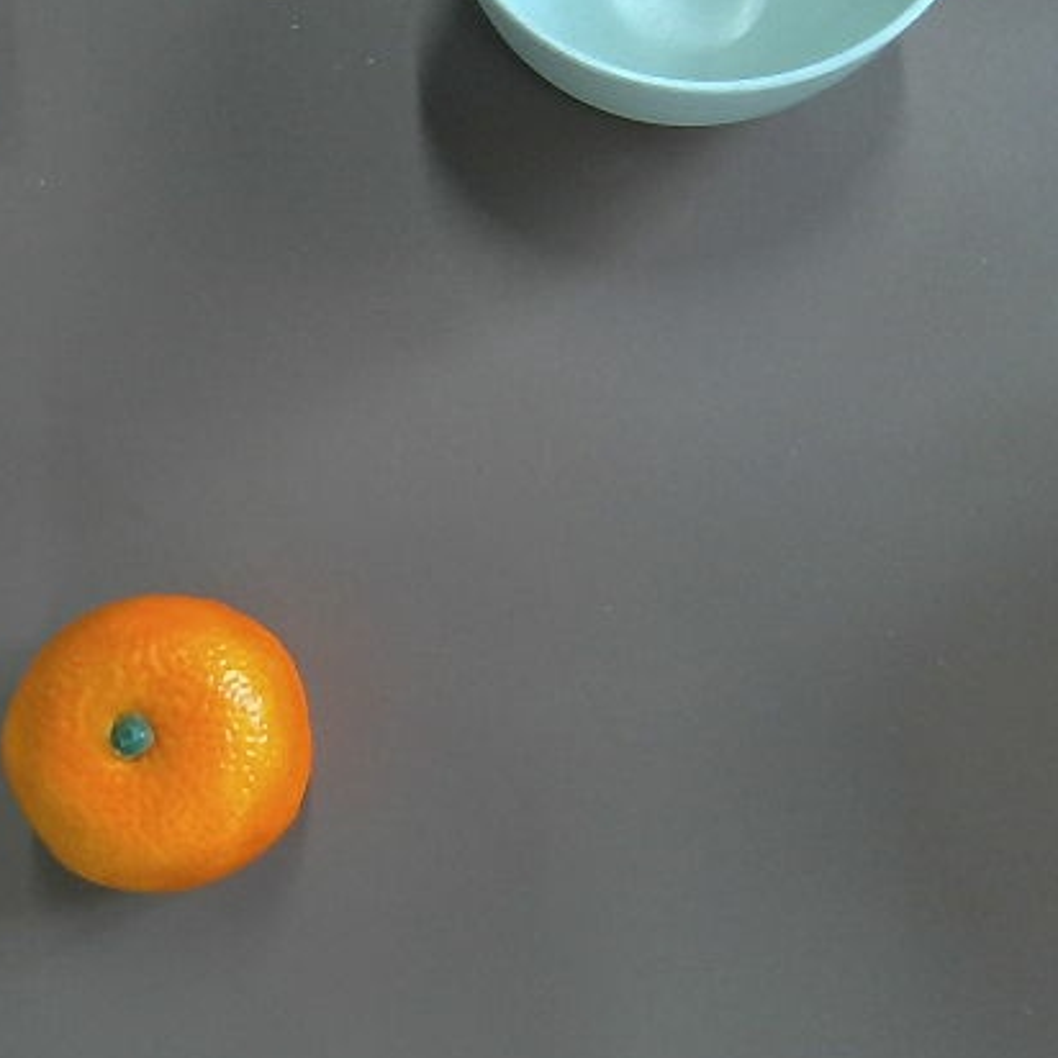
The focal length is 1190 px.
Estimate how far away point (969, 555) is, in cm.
31.3
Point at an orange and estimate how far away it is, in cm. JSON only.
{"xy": [157, 745], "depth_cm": 26.6}
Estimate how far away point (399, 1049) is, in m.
0.302
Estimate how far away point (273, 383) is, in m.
0.335
